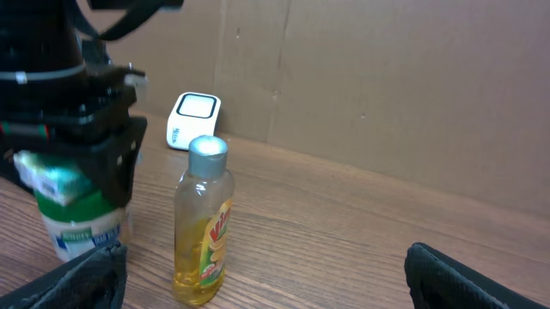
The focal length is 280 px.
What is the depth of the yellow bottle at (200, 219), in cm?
23.7
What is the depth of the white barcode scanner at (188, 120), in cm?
54.8
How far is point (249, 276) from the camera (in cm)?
31.1
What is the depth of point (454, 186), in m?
0.585
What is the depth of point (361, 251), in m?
0.379
